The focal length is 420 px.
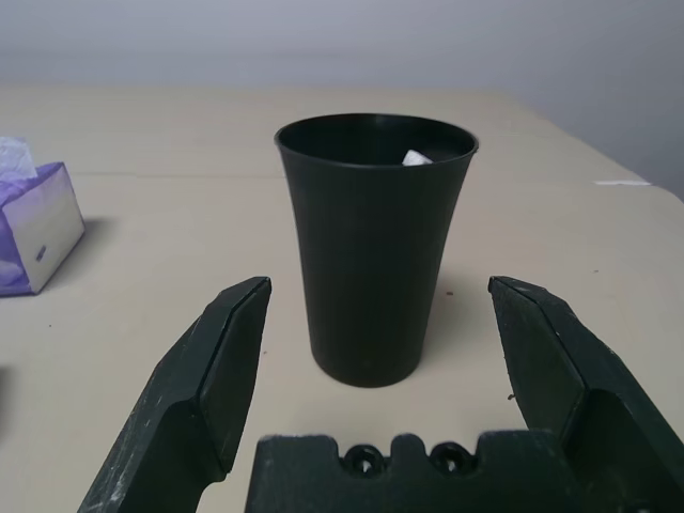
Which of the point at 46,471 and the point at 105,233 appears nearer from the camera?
the point at 46,471

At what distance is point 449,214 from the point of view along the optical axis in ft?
0.580

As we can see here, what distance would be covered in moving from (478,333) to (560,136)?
1.820ft

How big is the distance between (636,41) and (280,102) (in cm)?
115.6

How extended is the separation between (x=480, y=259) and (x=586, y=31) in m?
1.325

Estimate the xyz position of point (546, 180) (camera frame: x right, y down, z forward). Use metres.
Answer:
(0.243, -0.090, 0.485)

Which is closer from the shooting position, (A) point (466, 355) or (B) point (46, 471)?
(B) point (46, 471)

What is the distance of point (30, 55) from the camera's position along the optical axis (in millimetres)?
1320

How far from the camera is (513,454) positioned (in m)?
0.060

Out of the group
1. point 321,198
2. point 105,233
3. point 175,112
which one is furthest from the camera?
point 175,112

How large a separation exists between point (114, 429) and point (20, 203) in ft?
0.552

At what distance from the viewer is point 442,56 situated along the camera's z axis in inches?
51.12

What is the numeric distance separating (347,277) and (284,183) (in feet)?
0.987

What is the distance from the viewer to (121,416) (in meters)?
0.196

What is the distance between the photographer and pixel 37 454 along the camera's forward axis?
17.9 cm

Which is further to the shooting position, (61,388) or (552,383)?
(61,388)

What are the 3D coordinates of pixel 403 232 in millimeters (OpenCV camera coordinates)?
(26, -10, 165)

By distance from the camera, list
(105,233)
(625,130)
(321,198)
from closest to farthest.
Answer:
(321,198)
(105,233)
(625,130)

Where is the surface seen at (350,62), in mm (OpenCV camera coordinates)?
(44, -609, 1312)

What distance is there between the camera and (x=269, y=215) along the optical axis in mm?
391

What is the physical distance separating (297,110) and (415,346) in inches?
27.02

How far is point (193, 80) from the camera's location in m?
1.347

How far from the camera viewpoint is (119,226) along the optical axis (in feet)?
1.215
